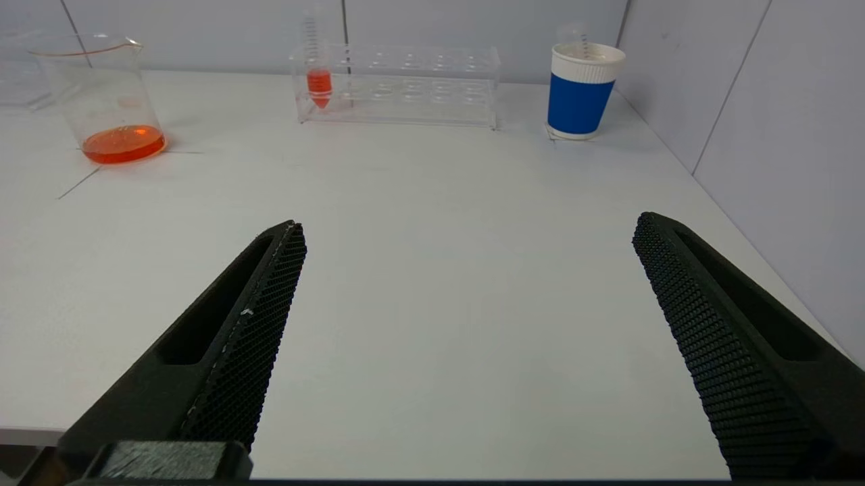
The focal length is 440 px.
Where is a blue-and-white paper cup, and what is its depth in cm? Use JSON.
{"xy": [586, 63], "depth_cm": 44.4}
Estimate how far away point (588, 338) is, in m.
0.277
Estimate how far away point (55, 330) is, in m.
0.270
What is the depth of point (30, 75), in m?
0.564
